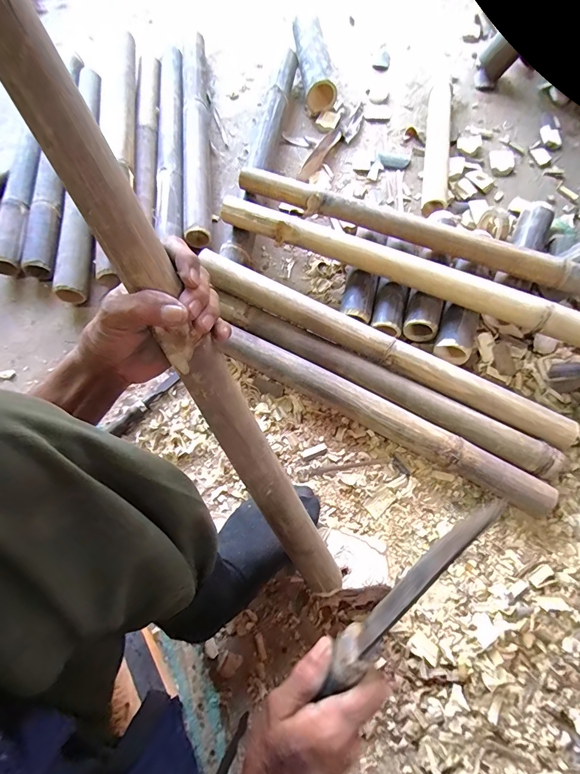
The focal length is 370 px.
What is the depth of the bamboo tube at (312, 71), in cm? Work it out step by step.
Opposite edges: (304, 13), (324, 112)
Physical size ~ 24.8 cm
Size in pixels = sqrt((324 - 304)**2 + (112 - 13)**2) = 101 px
Depth = focal length * physical size / size in pixels = 370 * 24.8 / 101 = 90.9 cm
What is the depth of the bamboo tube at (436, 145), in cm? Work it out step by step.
Opposite edges: (440, 74), (433, 212)
Physical size ~ 30.3 cm
Size in pixels = sqrt((440 - 433)**2 + (212 - 74)**2) = 138 px
Depth = focal length * physical size / size in pixels = 370 * 30.3 / 138 = 81.2 cm
